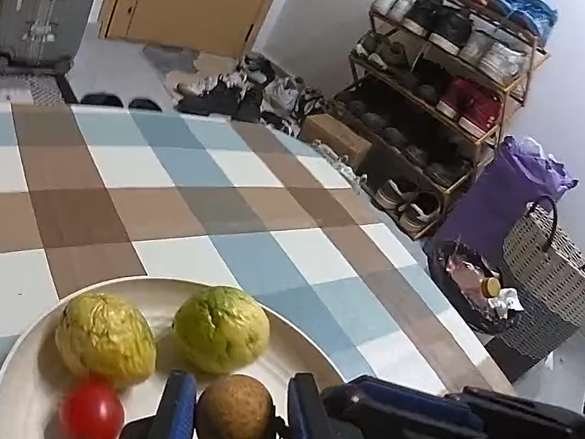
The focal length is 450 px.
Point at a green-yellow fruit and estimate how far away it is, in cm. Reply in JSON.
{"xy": [105, 339], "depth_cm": 19.4}
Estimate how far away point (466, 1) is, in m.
1.210
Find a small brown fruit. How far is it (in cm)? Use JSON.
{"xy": [234, 411], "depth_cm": 11.6}
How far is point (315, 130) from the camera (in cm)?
157.9
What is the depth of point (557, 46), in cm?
121.9
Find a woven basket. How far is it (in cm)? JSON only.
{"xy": [542, 257], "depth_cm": 91.7}
